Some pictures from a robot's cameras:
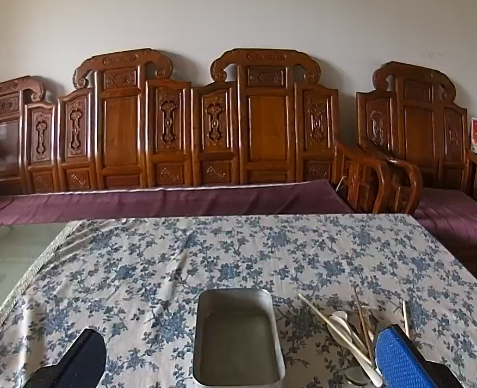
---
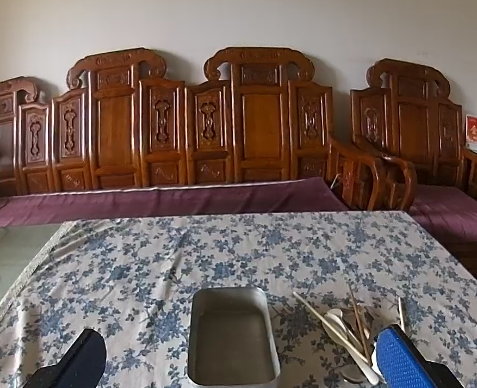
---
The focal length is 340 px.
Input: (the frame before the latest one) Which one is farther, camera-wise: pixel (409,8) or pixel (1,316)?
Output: pixel (409,8)
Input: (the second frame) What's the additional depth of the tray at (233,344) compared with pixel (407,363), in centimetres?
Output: 41.3 centimetres
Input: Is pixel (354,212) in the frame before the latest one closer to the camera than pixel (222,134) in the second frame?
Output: yes
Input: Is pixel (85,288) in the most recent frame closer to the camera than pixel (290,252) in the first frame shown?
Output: yes
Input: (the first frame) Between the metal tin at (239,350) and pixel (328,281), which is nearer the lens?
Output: the metal tin at (239,350)
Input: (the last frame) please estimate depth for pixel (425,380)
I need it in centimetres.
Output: 7.2 centimetres
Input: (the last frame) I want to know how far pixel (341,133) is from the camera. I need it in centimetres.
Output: 164.8 centimetres
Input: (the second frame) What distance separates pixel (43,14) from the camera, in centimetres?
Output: 140.2 centimetres
